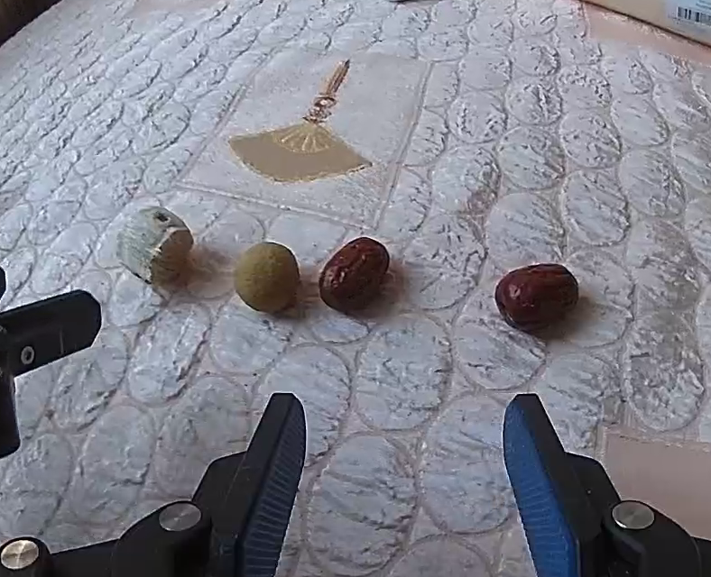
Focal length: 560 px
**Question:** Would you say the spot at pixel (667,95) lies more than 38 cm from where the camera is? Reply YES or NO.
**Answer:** NO

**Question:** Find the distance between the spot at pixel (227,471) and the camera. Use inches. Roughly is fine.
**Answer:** 4 in

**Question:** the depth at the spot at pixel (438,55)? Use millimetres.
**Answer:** 296 mm

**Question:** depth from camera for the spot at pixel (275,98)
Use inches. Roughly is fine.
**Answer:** 11 in

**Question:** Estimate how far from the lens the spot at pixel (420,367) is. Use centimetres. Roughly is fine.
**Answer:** 18 cm

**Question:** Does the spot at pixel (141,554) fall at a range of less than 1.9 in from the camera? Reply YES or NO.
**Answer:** NO

